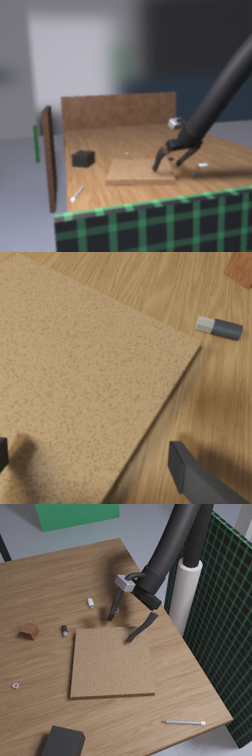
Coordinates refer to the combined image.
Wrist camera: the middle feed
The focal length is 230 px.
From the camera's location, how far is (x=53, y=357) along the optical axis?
7.09 inches

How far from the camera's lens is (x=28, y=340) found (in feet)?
0.61

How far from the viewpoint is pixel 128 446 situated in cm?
14.8

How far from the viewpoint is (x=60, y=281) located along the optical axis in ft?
0.74

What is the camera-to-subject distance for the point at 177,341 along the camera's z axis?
0.19 m

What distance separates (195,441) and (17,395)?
13.4 cm

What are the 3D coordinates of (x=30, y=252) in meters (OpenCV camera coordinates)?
(-0.119, -0.157, 0.283)

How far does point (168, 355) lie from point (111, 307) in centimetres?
7.0

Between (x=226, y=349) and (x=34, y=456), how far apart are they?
0.608 feet

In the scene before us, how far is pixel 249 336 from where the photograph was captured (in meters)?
0.23

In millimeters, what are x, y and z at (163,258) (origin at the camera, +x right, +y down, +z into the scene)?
(46, -148, 287)

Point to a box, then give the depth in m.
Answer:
[55,395], 0.164 m

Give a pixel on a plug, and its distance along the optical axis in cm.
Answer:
(219, 328), 21.6 cm

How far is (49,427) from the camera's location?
152 mm

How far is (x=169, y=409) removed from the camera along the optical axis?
18.5cm

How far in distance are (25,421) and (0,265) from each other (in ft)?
0.59
